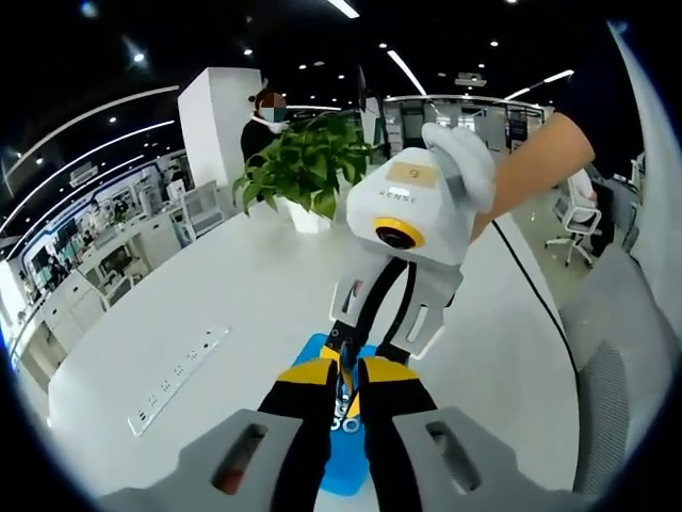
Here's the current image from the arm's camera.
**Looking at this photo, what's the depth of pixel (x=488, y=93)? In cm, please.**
~356.4 centimeters.

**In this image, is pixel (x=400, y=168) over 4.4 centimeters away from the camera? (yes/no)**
Yes.

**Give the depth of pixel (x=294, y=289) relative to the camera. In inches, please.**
~17.3 inches.

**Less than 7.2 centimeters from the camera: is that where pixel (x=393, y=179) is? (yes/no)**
No.

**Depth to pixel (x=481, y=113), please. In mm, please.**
~3993 millimeters.

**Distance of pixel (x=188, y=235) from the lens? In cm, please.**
~200.4 centimeters.

